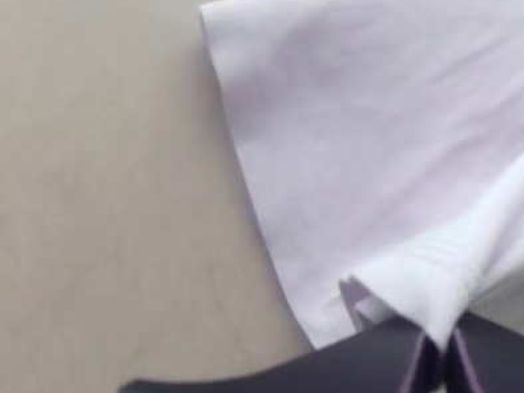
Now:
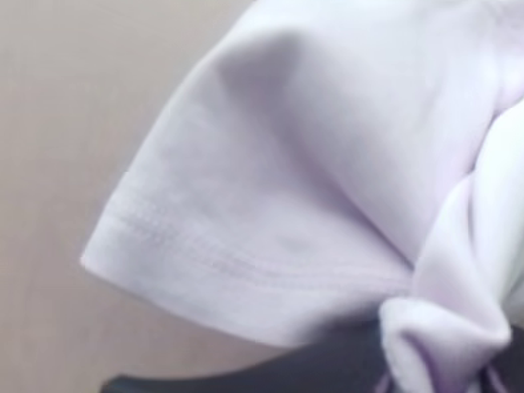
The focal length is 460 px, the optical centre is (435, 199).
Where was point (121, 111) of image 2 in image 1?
[79, 68]
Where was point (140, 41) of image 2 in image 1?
out of view
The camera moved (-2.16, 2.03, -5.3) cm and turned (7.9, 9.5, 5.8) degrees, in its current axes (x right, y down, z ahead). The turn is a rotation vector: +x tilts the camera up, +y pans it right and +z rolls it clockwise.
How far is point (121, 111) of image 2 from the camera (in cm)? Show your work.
Match in image 1: (79, 68)
Lens distortion: too large to triangulate
Depth by eye ≈ 16.3 cm
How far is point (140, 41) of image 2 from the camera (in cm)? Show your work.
Match in image 1: out of view, so can't triangulate
Depth by eye ≈ 16.9 cm
